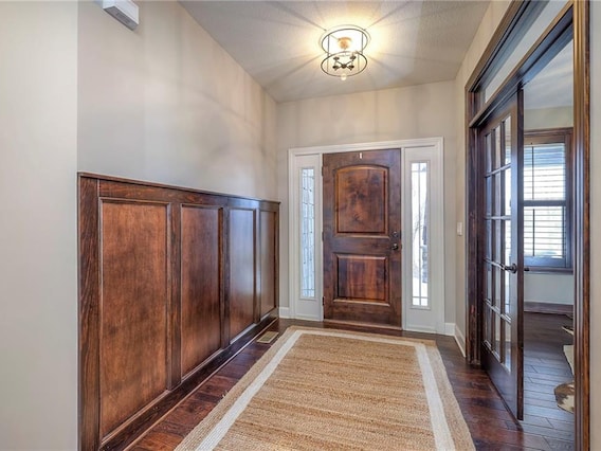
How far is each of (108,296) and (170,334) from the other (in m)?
0.55

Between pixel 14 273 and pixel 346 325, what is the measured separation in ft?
9.52

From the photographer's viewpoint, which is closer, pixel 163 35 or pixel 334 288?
pixel 163 35

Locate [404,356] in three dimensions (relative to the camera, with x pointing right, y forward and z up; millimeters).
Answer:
(907, 2609, -1135)

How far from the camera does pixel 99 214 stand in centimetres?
145

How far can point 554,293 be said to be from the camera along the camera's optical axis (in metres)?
3.88

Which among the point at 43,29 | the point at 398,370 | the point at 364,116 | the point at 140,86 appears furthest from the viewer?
the point at 364,116

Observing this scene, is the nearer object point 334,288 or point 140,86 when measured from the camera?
point 140,86

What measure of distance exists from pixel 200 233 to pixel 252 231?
841 mm

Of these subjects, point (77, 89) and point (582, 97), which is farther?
point (77, 89)

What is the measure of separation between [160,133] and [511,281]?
2.34m

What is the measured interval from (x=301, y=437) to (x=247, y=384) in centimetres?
65

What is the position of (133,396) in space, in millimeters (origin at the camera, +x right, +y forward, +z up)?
(-912, 1662, -937)

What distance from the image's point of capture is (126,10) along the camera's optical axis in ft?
5.16

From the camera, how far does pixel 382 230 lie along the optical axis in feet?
11.0

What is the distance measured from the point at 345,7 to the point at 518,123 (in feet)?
4.45

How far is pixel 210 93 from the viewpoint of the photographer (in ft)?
7.89

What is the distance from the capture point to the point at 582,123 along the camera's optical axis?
3.41 feet

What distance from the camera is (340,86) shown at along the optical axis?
3.25 metres

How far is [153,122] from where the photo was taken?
1833mm

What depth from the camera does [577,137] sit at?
3.53 ft

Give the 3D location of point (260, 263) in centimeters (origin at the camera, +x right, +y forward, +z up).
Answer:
(-42, 323, -40)

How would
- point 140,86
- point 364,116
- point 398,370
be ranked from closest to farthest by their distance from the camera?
1. point 140,86
2. point 398,370
3. point 364,116
